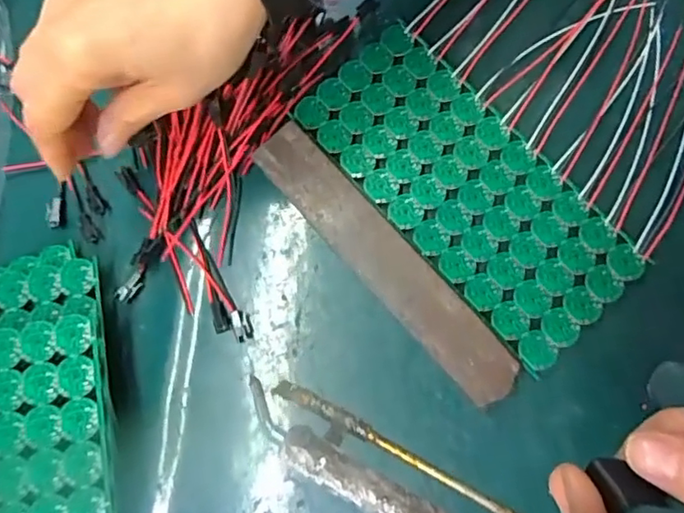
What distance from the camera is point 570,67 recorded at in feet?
1.139

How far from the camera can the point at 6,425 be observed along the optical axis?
0.328 meters

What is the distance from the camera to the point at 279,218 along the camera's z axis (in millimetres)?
361

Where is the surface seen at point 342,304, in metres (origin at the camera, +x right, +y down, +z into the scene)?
(0.002, 0.027, 0.349)

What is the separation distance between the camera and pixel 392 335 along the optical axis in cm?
34.5

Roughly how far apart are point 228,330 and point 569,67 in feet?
0.881

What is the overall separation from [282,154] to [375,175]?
58 mm

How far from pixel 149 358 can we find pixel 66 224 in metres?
0.097

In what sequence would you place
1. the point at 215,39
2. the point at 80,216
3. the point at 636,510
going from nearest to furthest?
the point at 636,510 → the point at 215,39 → the point at 80,216

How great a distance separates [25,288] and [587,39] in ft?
1.235

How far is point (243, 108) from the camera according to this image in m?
0.357

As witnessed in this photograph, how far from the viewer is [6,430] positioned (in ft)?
1.073

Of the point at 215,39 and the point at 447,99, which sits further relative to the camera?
the point at 447,99

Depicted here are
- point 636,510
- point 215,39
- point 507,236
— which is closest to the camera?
point 636,510

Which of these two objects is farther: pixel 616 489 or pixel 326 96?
pixel 326 96

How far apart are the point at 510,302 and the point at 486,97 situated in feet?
0.418

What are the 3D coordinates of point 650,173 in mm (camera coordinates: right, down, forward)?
(192, -52, 334)

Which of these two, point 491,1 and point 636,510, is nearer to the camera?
point 636,510

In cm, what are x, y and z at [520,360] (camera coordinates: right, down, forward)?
(10.2, 5.8, 32.3)

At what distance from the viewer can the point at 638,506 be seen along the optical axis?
0.640 feet

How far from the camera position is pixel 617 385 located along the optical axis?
325 mm

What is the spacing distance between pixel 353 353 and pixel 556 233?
5.49 inches

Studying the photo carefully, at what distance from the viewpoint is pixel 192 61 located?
0.804 ft
